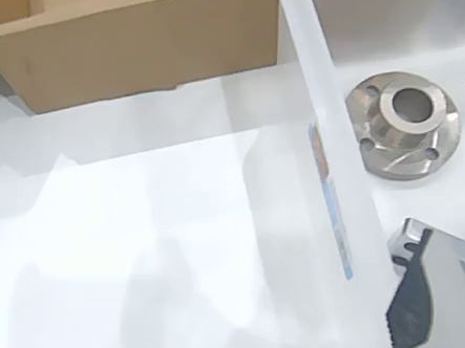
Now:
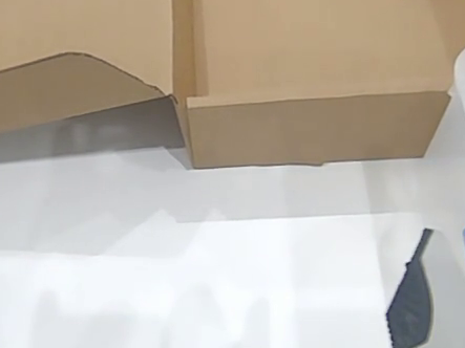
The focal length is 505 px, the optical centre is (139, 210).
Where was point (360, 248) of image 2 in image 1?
[224, 173]
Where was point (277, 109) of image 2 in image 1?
[92, 27]
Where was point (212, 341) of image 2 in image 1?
[69, 298]
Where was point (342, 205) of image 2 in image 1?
[199, 128]
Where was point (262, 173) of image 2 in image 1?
[111, 106]
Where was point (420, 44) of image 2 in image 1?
out of view
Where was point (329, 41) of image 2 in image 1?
out of view
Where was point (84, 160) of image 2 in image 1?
out of view
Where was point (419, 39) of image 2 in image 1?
out of view
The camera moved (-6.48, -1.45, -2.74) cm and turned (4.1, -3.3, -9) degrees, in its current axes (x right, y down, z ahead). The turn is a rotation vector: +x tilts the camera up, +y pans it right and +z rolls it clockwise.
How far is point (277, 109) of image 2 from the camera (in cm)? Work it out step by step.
Match in image 1: (92, 27)
Lens distortion: small
Corrected for the turn = (92, 27) rotated by (-4.1, 3.3, 9) degrees = (147, 64)
Parallax in x = 147 - 277 = -130 px
Pixels from centre = 147 - 139 = 8 px
Depth = (focal length × move right - pixels from centre × move ahead) / parallax = (505 × (-6.48) - 8 × (-2.74)) / (-130) = (-3272.4 - (-21.92)) / (-130) = -3250.48 / (-130) = 25.0 cm
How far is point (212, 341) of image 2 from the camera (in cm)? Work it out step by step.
Match in image 1: (69, 298)
Lens distortion: small
Corrected for the turn = (69, 298) rotated by (-4.1, 3.3, 9) degrees = (82, 325)
Parallax in x = 82 - 212 = -130 px
Pixels from centre = 82 - 139 = -57 px
Depth = (focal length × move right - pixels from centre × move ahead) / parallax = (505 × (-6.48) - (-57) × (-2.74)) / (-130) = (-3272.4 - 156.18) / (-130) = -3428.58 / (-130) = 26.4 cm
